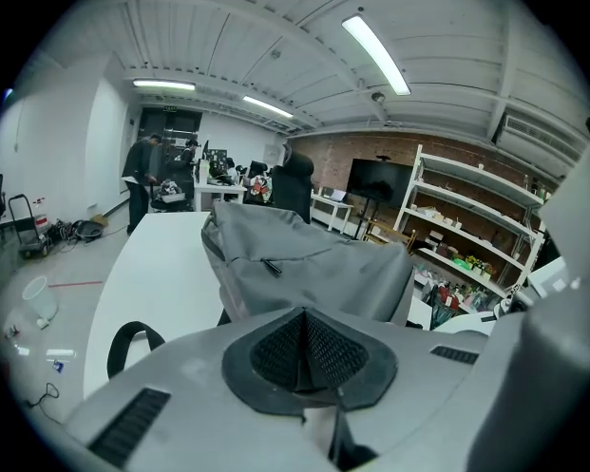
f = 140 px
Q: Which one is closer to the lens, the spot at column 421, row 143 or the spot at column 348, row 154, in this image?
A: spot at column 421, row 143
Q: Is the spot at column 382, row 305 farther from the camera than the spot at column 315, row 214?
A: No
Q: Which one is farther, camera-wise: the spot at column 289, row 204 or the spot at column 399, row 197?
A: spot at column 399, row 197
